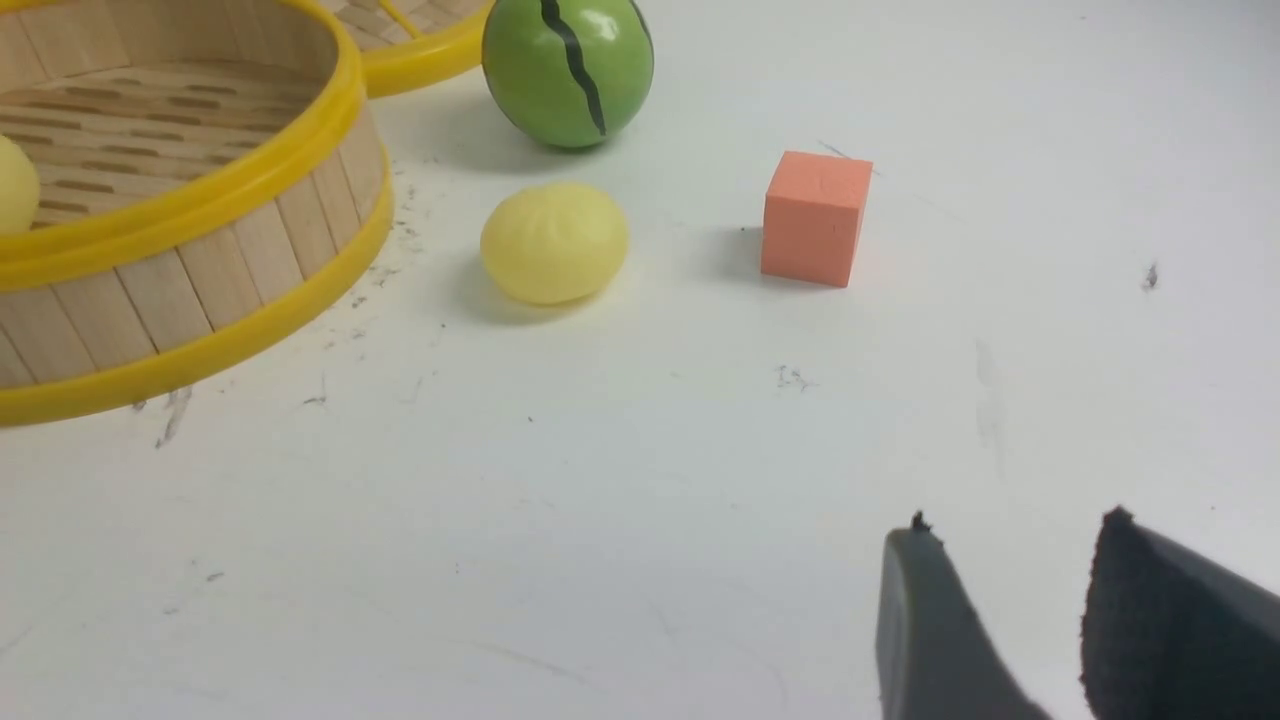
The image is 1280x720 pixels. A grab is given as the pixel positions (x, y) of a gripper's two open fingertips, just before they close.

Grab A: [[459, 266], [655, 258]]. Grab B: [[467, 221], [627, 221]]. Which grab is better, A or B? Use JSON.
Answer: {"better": "A", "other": "slips"}

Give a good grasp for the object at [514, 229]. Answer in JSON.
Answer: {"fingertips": [[457, 304], [651, 230]]}

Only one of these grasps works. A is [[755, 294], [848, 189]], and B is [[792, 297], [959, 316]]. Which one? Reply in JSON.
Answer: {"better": "A", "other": "misses"}

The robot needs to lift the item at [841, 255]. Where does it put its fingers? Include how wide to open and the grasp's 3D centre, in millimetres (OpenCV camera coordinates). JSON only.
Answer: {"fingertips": [[742, 229], [890, 251]], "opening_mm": 57, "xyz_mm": [60, -52, 347]}

